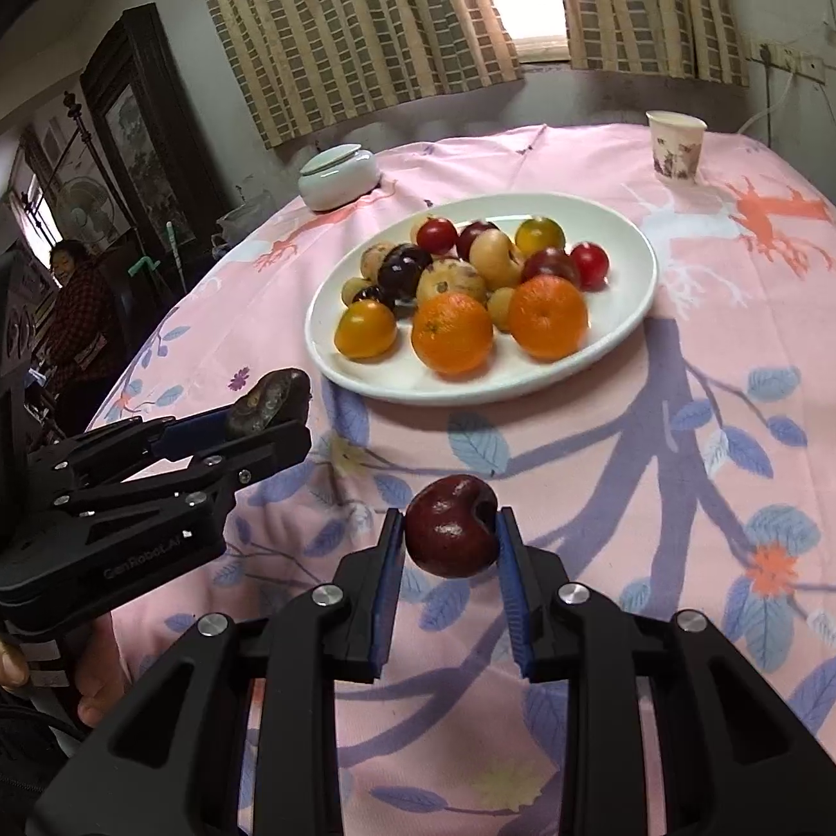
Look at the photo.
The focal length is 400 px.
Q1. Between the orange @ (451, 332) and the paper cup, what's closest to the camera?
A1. orange

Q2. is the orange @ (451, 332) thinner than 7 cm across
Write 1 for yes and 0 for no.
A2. 1

